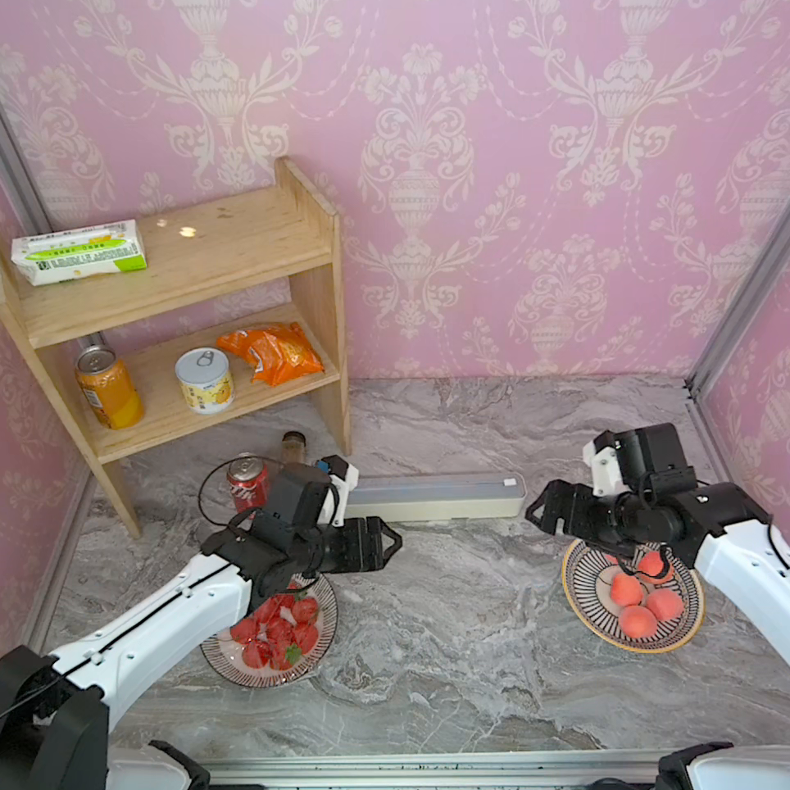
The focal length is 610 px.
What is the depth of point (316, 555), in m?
0.704
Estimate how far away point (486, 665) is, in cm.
87.7
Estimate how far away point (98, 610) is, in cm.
93.3
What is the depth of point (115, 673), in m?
0.454
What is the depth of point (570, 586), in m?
0.933
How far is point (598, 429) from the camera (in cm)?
115.6
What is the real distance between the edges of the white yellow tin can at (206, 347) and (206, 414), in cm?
9.7
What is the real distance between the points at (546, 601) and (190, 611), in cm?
59.5
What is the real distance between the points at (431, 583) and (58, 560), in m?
0.636
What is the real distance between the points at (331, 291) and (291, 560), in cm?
38.4
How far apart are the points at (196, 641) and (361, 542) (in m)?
0.245
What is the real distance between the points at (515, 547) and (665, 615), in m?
0.236
